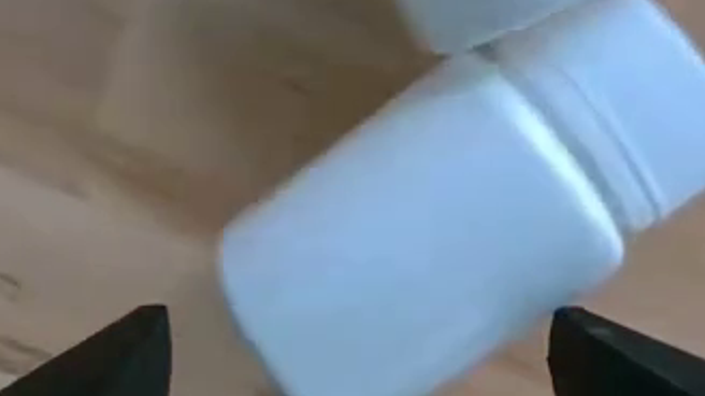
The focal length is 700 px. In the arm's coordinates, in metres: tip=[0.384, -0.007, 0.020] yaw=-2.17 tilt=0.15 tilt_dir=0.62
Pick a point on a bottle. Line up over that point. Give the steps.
Bottle: pixel (452, 222)
Going straight down, the gripper lands at: (371, 330)
Error right in the image ≈ 0.010 m
Error up in the image ≈ 0.021 m
Image right, in the arm's axes = (cos(yaw), sin(yaw)) = (cos(-2.17), sin(-2.17)) = (-0.564, -0.826)
Image up, in the arm's axes = (-sin(yaw), cos(yaw)) = (0.826, -0.564)
Move = error right × image right + error up × image up = 0.010 × (-0.564, -0.826) + 0.021 × (0.826, -0.564) = (0.012, -0.020) m
Target = tip + move = (0.384, -0.007) + (0.012, -0.020) = (0.396, -0.027) m
Distance to move = √(0.012² + (-0.020)²) = 0.023 m
Lined up before the move (within 0.02 m)? 0.023 ≥ 0.02, so no
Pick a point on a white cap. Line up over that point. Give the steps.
White cap: pixel (609, 69)
Going straight down, the gripper lands at: (371, 330)
Error right in the image ≈ 0.029 m
Error up in the image ≈ 0.041 m
Image right, in the arm's axes = (cos(yaw), sin(yaw)) = (cos(-2.17), sin(-2.17)) = (-0.564, -0.826)
Image up, in the arm's axes = (-sin(yaw), cos(yaw)) = (0.826, -0.564)
Move = error right × image right + error up × image up = 0.029 × (-0.564, -0.826) + 0.041 × (0.826, -0.564) = (0.018, -0.047) m
Target = tip + move = (0.384, -0.007) + (0.018, -0.047) = (0.402, -0.054) m
Distance to move = √(0.018² + (-0.047)²) = 0.050 m
Lined up before the move (within 0.02 m)? 0.050 ≥ 0.02, so no
